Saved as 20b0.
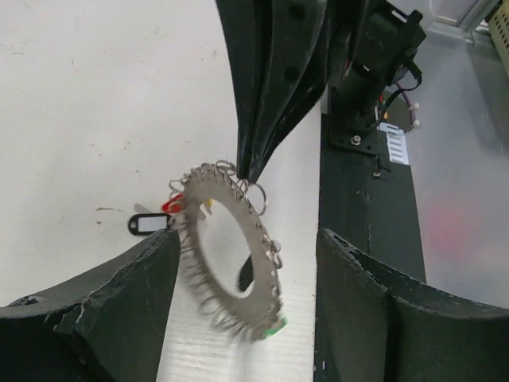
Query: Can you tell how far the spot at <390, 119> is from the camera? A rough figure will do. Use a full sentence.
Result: The range from the camera to the spot at <390, 119> is 51 cm.
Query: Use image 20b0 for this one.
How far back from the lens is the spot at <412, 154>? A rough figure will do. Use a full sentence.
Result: From the lens, the spot at <412, 154> is about 48 cm away.
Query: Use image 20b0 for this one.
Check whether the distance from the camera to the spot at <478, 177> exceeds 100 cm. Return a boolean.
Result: false
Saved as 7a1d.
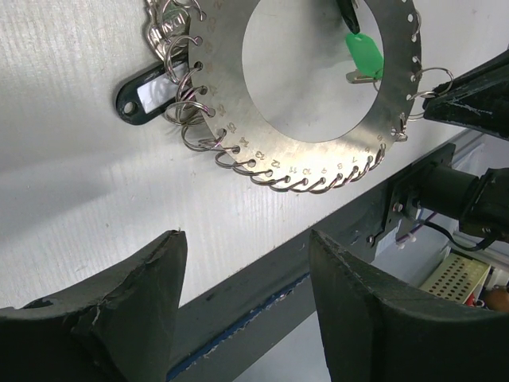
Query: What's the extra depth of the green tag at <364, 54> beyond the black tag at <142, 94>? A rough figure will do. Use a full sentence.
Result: Measured from the camera, the green tag at <364, 54> sits behind the black tag at <142, 94> by 8 cm.
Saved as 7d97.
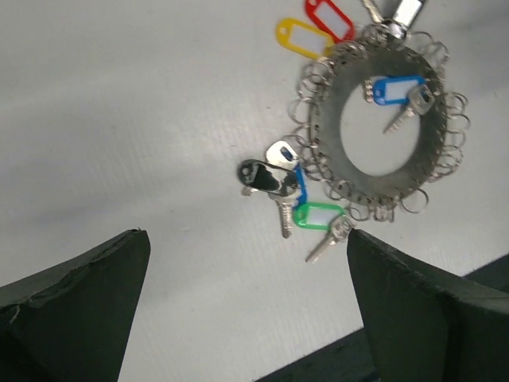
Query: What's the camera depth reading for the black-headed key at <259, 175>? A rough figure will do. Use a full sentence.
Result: In this image, the depth of the black-headed key at <259, 175> is roughly 27 cm.
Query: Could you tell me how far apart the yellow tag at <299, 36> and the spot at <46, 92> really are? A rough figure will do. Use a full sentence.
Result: Going straight from the yellow tag at <299, 36> to the spot at <46, 92> covers 19 cm.
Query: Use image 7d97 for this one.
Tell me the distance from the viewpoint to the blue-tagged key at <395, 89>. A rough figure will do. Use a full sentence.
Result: From the lens, the blue-tagged key at <395, 89> is about 30 cm away.
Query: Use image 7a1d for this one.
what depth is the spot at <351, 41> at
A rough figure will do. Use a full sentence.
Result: The spot at <351, 41> sits 25 cm from the camera.
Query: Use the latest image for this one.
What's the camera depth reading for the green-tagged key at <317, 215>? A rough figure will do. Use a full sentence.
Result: The distance between the lens and the green-tagged key at <317, 215> is 29 cm.
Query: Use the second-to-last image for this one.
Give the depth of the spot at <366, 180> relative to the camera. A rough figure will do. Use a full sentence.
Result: From the lens, the spot at <366, 180> is about 39 cm away.
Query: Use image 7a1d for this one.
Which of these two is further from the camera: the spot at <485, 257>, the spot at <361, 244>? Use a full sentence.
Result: Of the two, the spot at <485, 257> and the spot at <361, 244>, the farther is the spot at <485, 257>.
